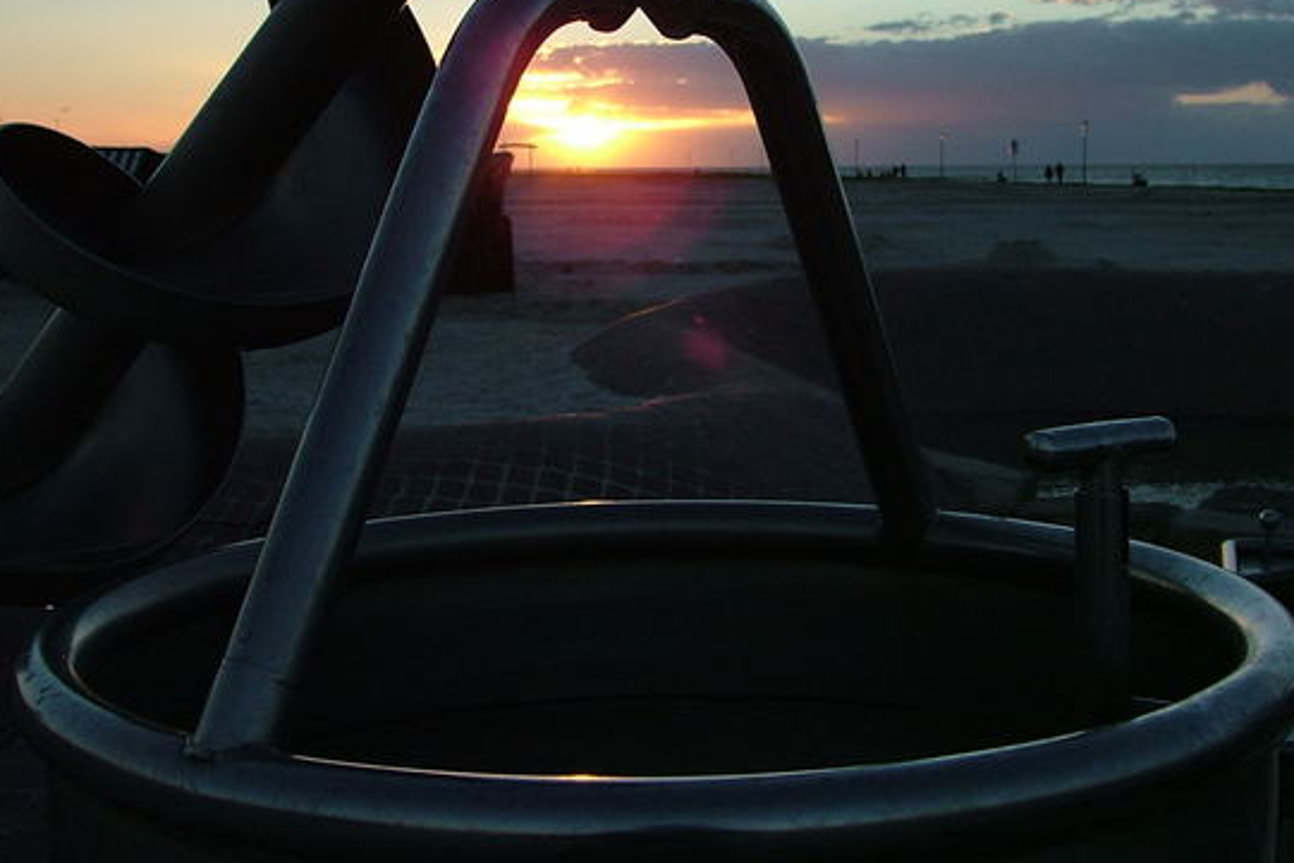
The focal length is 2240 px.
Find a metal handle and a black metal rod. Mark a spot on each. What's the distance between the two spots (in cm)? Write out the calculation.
Metal handle: pixel (1101, 548), depth ≈ 163.0 cm
Black metal rod: pixel (388, 331), depth ≈ 129.0 cm
Gap across the image ≈ 51.2 cm
Depth gap = 163.0 − 129.0 = 34.0 cm
Distance = √(gap across the image² + depth gap²) = √(51.2² + 34.0²) = 61.5 cm
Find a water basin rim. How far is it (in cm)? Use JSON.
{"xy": [670, 799], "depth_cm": 120.0}
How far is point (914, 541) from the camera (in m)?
1.973
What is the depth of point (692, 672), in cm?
211.7
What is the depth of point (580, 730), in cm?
213.1
